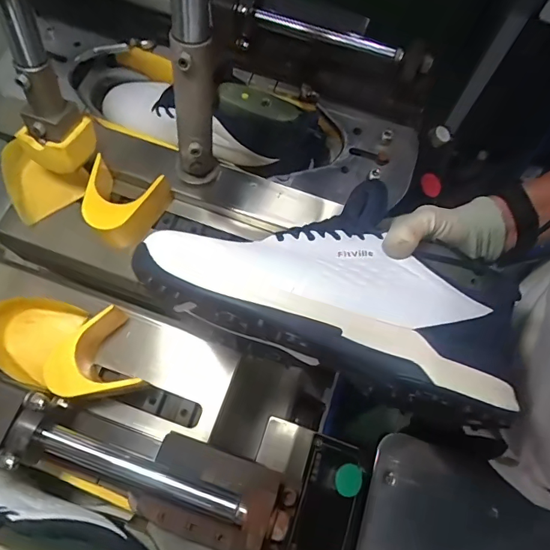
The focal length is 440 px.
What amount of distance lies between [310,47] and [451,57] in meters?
0.73

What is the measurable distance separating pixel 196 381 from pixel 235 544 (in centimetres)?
21.7

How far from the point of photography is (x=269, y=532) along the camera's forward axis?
1.270 ft

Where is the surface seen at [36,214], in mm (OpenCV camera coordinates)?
(-297, -75, 553)

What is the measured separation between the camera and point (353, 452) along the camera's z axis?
0.60m

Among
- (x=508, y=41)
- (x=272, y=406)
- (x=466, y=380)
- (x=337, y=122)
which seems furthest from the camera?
(x=508, y=41)

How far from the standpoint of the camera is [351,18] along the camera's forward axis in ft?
2.18

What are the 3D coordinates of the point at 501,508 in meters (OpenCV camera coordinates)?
(0.353, 0.364, 0.693)

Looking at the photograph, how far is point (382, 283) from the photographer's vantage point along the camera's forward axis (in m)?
0.35

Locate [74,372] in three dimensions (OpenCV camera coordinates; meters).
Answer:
(-0.205, 0.099, 0.453)

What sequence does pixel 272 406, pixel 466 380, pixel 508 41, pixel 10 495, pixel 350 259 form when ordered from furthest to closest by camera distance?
pixel 508 41 → pixel 272 406 → pixel 10 495 → pixel 350 259 → pixel 466 380

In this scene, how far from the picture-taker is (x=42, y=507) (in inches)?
17.97

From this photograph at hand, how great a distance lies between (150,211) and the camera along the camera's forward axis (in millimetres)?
559

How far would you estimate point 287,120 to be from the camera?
22.02 inches

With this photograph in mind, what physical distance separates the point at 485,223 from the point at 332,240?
0.534 feet

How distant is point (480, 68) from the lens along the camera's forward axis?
1.25 meters

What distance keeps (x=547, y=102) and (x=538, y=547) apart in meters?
0.92

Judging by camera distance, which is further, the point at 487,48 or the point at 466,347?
the point at 487,48

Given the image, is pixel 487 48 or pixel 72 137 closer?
pixel 72 137

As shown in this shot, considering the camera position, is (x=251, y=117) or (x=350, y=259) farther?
(x=251, y=117)

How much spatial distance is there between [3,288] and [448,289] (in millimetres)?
506

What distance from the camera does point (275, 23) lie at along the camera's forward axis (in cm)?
58.3

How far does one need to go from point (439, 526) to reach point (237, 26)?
0.78 meters
